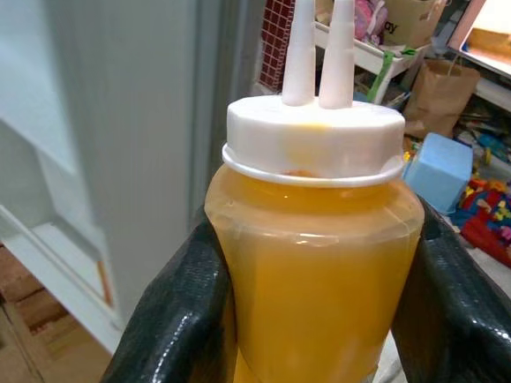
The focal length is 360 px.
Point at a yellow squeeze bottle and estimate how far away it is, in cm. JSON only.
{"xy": [312, 213], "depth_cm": 6.1}
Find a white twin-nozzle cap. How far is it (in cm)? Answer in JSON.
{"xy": [293, 138], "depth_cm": 5.9}
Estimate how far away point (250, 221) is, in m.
0.062
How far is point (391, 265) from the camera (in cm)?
6.5
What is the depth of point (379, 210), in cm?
6.5
